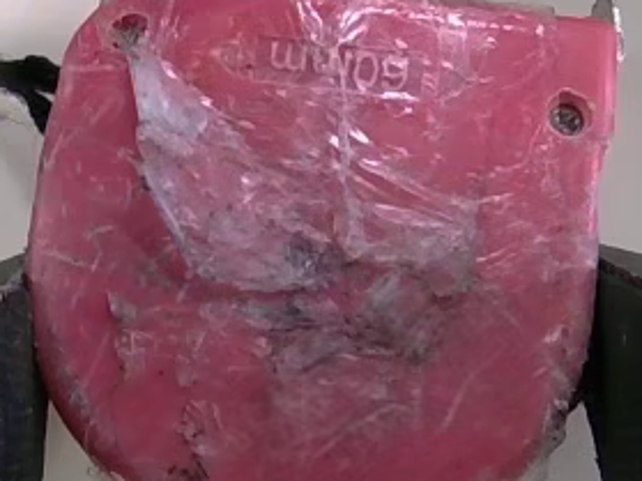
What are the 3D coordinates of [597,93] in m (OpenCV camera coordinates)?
(0.028, -0.015, 0.093)

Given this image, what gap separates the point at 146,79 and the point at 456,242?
1.35 inches

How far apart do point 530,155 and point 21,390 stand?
0.176 feet

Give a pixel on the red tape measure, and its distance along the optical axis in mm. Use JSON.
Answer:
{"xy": [321, 247], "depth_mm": 86}

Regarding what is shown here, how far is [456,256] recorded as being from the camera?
0.09 meters

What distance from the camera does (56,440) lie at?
9.1cm

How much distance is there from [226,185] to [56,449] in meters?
0.03

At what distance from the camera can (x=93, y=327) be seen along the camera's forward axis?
0.279 feet

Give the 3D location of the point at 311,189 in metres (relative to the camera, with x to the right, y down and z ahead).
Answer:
(-0.001, -0.005, 0.087)

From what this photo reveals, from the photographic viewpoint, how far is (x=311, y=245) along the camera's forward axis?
0.09 m

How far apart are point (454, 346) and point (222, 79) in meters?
0.03

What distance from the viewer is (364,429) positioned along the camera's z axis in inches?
3.35

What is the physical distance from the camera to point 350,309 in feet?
0.28

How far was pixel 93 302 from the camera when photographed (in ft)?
0.28

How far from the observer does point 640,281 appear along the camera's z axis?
87 millimetres
